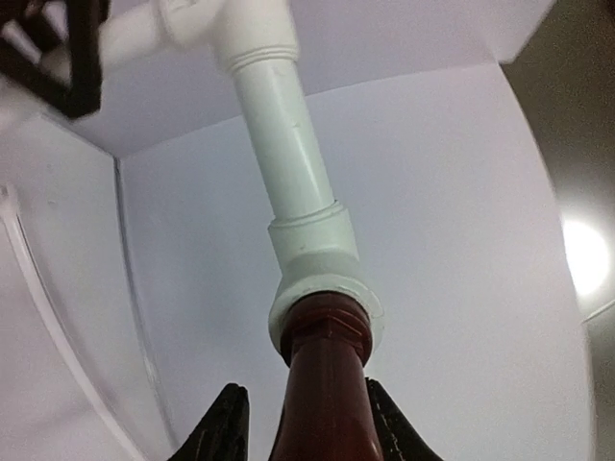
the white tee fitting @ [253, 38] lateral position vs fingertips: Left: 1.8 cm
required vertical TCP shift to the white tee fitting @ [253, 38], wrist frame: Up: 10.2 cm
axial distance tip to the white tee fitting @ [253, 38]: 5.7 cm
